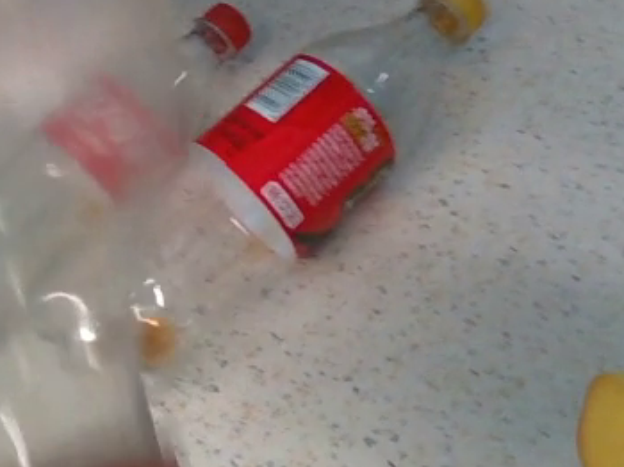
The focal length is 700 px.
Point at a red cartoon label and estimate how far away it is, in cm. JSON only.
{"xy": [307, 141], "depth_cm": 28.9}
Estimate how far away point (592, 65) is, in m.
0.342
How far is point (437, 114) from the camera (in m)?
0.355
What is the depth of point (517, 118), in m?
0.337
